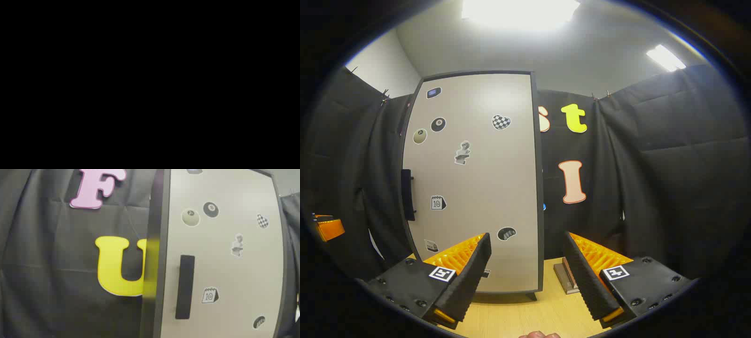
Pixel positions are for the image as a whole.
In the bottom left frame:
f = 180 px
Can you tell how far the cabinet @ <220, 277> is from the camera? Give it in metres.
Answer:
0.417 metres
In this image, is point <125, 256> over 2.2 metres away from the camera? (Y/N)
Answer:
N
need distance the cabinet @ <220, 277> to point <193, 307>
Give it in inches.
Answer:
4.3 inches
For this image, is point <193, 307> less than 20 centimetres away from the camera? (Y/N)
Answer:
N
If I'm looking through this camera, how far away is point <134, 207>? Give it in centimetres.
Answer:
96.6 centimetres
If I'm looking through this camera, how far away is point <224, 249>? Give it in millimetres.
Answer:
429 millimetres
